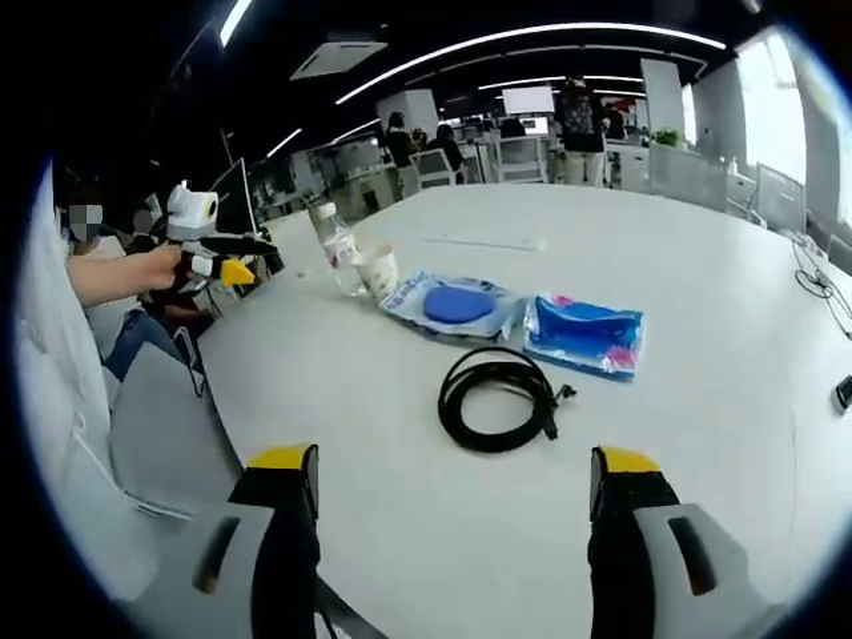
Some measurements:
1. Suppose the gripper picks items starting from the bottom of the frame and working up. Which of the cup or the long white strip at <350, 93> does it pick second?
The long white strip
2. Is there more horizontal room between the blue packet at <590, 338> and the right edge of the photo than between it and the left edge?
No
3. In standard image pixel coordinates, would the check x(the long white strip) < x(the blue packet at <590, 338>) pass?
Yes
4. If a robot cleared objects in order of distance from the camera, nearest first, would the cup be cleared before the blue packet at <590, 338>?
No
